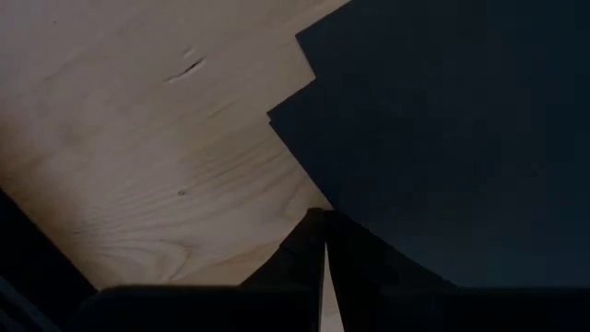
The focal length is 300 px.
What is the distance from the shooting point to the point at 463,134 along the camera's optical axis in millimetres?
96

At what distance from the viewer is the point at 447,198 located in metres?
0.104

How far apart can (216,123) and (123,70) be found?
3.3 centimetres

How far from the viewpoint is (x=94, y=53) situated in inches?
3.62

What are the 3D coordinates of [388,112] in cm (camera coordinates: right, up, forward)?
(2.9, 1.8, 9.5)

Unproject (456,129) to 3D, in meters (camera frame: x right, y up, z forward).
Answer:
(0.051, 0.013, 0.096)

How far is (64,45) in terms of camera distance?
92mm

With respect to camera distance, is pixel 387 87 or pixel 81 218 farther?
pixel 81 218

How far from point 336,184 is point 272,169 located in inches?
0.92

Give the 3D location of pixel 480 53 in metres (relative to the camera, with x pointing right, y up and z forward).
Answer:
(0.054, 0.034, 0.087)

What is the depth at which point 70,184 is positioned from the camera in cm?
11.2

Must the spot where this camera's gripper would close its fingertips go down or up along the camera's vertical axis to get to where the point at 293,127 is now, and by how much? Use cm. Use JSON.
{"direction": "up", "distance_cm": 3.3}

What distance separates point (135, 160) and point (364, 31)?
8.8 cm

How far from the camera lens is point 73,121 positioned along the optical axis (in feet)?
0.333

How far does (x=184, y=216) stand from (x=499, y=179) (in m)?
0.114

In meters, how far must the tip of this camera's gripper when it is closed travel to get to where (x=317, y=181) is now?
0.016

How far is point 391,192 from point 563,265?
75mm

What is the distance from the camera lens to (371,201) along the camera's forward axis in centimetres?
10.6

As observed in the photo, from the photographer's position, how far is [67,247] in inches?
4.87

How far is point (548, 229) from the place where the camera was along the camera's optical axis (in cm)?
10.8

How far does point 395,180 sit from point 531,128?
0.045 m

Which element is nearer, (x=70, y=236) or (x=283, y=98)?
(x=283, y=98)

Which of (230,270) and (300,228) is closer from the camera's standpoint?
(300,228)

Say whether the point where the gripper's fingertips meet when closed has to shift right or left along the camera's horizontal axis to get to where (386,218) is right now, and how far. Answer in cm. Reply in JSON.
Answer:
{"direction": "right", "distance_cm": 2.2}

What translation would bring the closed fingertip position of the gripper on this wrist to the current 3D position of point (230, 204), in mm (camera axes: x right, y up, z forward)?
(-35, 6, 1)
